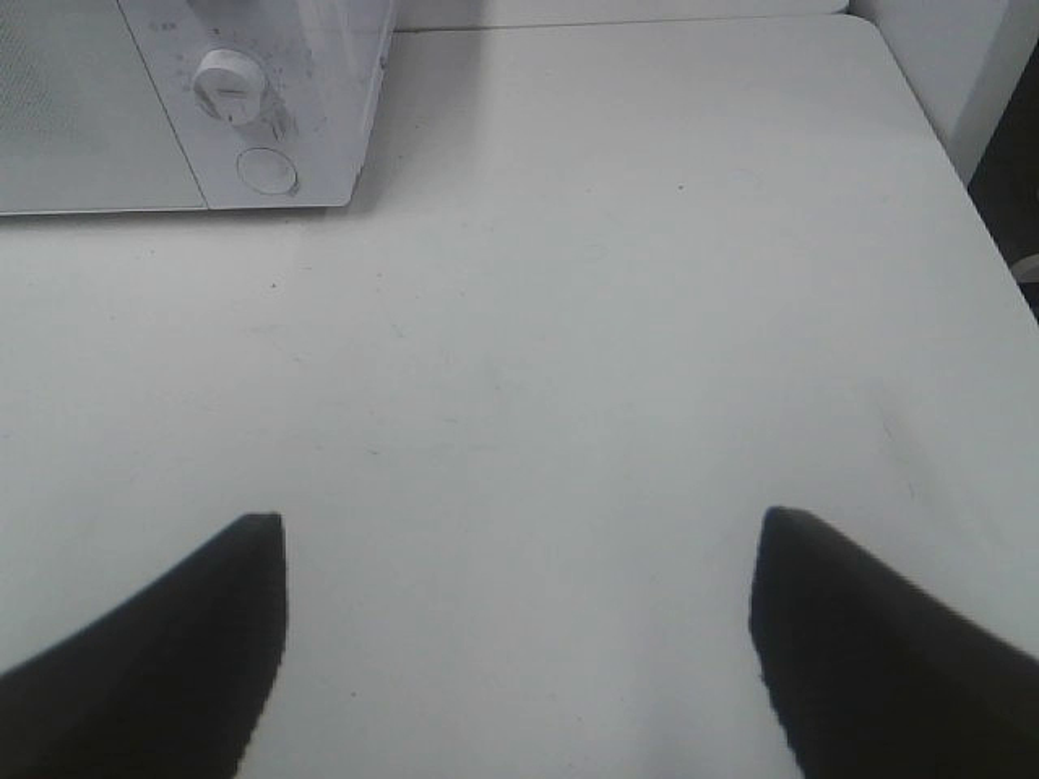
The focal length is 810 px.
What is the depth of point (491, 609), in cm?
36.8
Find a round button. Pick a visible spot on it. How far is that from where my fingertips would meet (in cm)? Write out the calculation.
Where the fingertips would meet: at (520, 568), depth ≈ 12.0 cm
Round button: at (263, 171), depth ≈ 50.1 cm
Ahead = object depth − fingertip depth = 50.1 − 12.0 = 38.1 cm
Right of the fingertips ≈ -15.7 cm
Down from the fingertips ≈ -14.6 cm
Distance = √(ahead² + right² + down²) = √(38.1² + (-15.7)² + (-14.6)²) = 43.7 cm
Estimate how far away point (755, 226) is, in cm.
52.2
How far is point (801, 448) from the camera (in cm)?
41.5
